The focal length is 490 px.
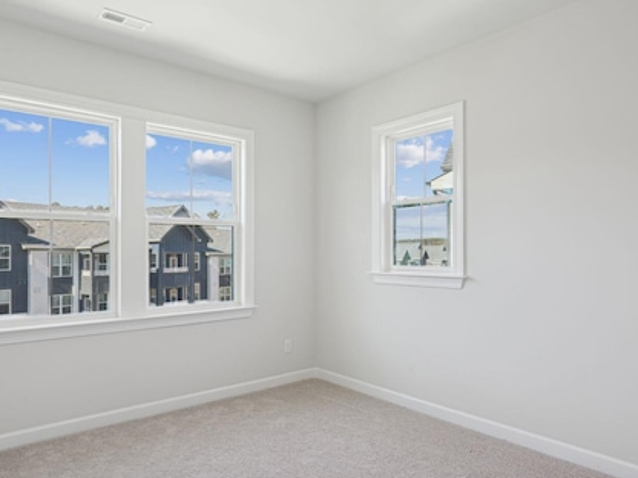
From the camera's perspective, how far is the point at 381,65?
3.76 m

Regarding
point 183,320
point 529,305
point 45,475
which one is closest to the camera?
point 45,475

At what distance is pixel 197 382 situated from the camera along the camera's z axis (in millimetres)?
3752

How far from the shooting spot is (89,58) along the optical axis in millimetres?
3215

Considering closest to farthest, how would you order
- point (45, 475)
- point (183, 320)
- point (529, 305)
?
point (45, 475), point (529, 305), point (183, 320)

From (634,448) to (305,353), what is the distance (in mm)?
2584

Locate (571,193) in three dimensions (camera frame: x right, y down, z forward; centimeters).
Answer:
(144, -26, 293)

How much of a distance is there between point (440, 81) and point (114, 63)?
90.7 inches

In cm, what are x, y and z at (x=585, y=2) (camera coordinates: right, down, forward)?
(148, -133, 286)

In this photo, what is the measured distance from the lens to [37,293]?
3.05 m

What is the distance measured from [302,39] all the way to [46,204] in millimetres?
2002

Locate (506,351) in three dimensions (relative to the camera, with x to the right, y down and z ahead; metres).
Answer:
(1.19, 0.72, 3.21)

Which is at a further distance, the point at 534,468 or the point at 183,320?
the point at 183,320

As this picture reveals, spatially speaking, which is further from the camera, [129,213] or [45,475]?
[129,213]

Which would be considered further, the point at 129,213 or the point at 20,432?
the point at 129,213

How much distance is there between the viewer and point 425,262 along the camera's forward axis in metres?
3.81

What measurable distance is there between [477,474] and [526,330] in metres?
0.92

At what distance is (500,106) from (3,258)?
129 inches

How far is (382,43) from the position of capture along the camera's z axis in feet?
11.1

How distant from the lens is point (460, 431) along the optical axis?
10.9 feet

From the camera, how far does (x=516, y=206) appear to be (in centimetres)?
318

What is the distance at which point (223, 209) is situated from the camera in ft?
13.3

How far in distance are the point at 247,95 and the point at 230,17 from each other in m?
1.19
